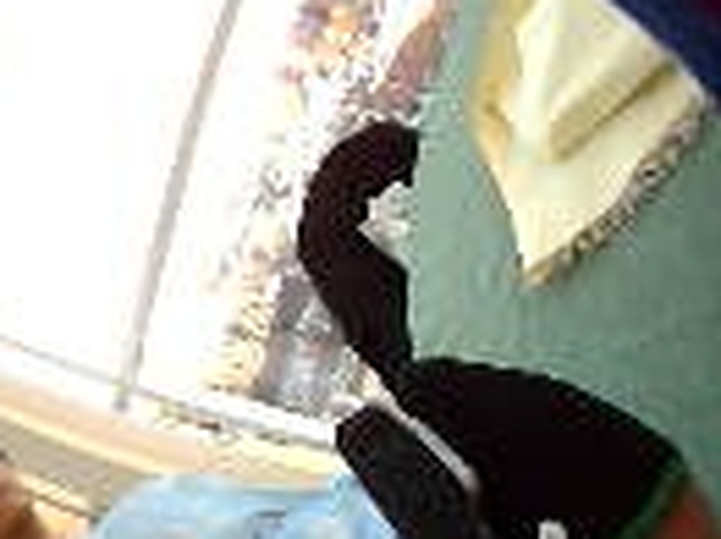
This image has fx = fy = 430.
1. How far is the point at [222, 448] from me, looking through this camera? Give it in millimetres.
I'd estimate 1612mm.
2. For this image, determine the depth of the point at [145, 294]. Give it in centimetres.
Its depth is about 165.9cm.
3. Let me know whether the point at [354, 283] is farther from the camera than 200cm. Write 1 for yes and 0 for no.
0
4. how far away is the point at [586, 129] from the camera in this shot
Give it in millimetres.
Somewhere near 304mm.
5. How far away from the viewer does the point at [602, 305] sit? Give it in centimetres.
I'd say 25.6cm.
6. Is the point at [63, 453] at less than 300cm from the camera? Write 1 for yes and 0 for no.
1
